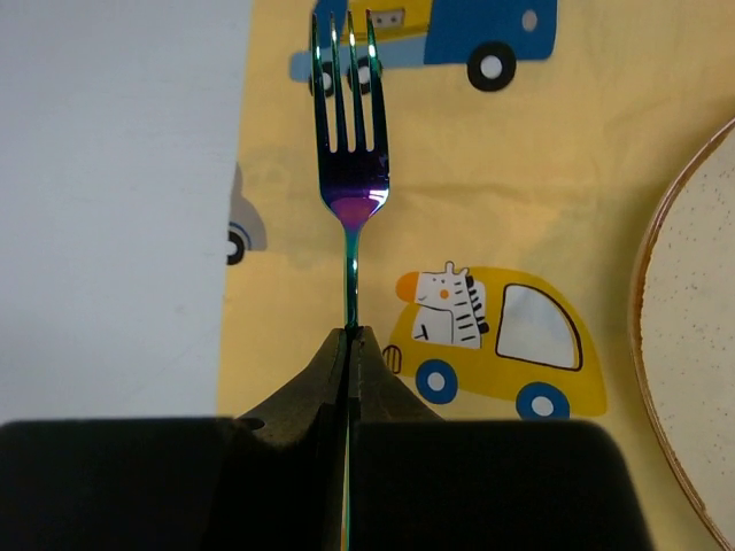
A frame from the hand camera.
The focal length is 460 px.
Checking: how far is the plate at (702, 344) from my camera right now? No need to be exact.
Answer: 14 cm
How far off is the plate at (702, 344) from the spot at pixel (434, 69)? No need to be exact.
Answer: 14 cm
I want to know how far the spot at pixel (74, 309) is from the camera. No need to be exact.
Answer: 27 cm
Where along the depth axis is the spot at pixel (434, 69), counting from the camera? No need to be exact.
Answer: 19 cm
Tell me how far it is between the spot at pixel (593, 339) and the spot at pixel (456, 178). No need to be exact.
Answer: 8 cm
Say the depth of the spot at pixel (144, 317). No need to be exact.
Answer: 25 cm
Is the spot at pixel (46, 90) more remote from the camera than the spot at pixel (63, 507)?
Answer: yes
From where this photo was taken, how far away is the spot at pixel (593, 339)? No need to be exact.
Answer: 16 cm
